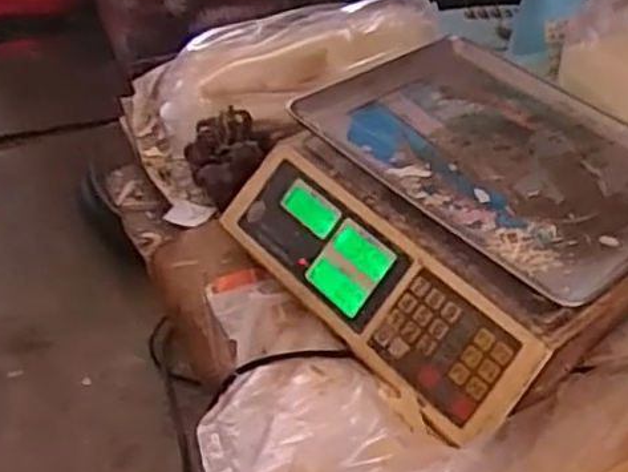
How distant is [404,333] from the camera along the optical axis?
624mm

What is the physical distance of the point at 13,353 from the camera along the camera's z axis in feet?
4.338

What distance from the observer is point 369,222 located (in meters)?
0.679

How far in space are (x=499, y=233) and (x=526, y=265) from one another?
0.128 ft

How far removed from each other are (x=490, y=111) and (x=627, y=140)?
0.432 feet

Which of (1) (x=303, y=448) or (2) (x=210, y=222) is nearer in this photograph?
(1) (x=303, y=448)

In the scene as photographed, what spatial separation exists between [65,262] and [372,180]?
0.922 m

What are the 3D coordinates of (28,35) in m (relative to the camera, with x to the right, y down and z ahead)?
(-0.655, -0.467, 1.972)

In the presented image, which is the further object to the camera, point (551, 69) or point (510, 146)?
point (551, 69)

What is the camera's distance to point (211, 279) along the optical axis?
766 mm

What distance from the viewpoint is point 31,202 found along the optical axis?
1.611m

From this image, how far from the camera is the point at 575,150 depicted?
27.56 inches

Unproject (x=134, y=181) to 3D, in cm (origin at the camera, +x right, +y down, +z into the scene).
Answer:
(-20.2, -6.3, 96.0)

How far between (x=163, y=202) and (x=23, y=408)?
51.9 centimetres

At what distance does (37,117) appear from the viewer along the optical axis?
6.155ft

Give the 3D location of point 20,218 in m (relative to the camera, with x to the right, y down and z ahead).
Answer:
(-0.537, -0.033, 1.581)

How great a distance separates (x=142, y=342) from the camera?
4.306 ft

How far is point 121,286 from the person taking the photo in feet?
4.541

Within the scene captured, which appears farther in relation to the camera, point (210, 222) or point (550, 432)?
point (210, 222)

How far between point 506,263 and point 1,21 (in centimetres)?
169.2

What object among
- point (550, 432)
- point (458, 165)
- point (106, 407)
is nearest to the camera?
point (550, 432)

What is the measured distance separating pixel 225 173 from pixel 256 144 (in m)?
0.043

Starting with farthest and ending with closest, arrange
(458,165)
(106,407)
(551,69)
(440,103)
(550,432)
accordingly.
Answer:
(106,407)
(551,69)
(440,103)
(458,165)
(550,432)
